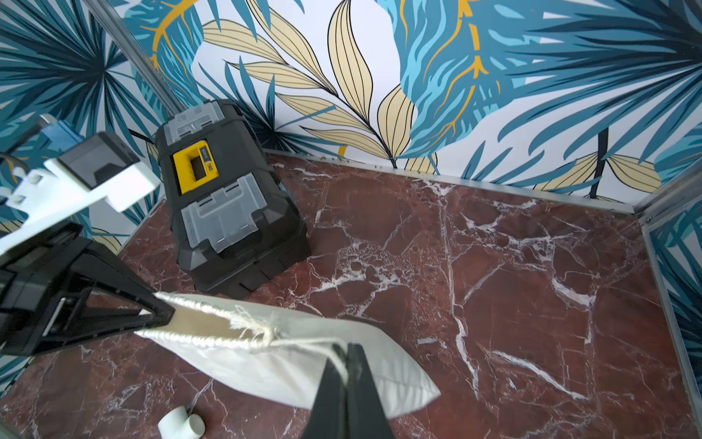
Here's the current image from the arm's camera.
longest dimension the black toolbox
0.409 metres
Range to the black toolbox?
0.390 metres
